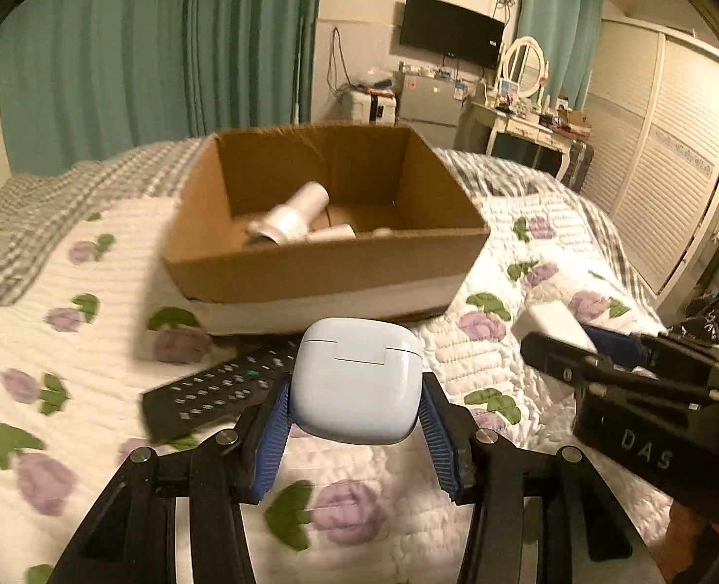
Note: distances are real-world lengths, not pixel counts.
Quick check: how far is pixel 600,421 from pixel 244,437? 4.5 inches
Is pixel 187,415 nearer to the point the photo was taken from than pixel 242,435? Return a boolean. false
which of pixel 244,437 and pixel 492,258 does the camera see from farther away pixel 492,258
Give an estimate of the distance between pixel 187,415 and pixel 242,435. 5.4 inches
